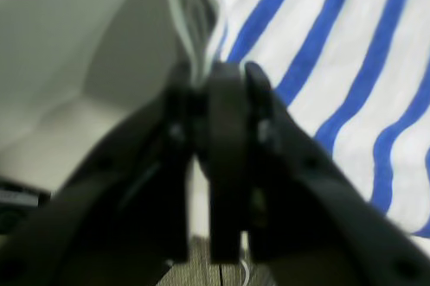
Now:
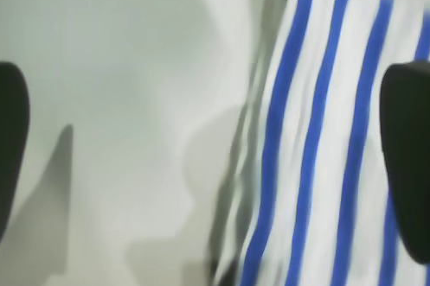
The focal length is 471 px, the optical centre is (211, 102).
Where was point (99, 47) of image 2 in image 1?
out of view
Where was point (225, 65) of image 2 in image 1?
out of view
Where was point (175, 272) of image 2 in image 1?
out of view
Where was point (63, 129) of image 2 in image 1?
out of view
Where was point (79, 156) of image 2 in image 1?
out of view
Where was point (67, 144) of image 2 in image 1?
out of view
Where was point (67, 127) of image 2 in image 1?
out of view
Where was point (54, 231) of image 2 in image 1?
out of view
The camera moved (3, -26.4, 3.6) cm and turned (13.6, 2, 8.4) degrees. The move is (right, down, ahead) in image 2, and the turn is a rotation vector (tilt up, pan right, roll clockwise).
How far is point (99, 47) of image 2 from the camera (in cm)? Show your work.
Match in image 1: out of view, so can't triangulate
Estimated depth ≈ 16.9 cm
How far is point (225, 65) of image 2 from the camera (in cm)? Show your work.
Match in image 1: out of view, so can't triangulate
Estimated depth ≈ 17.3 cm
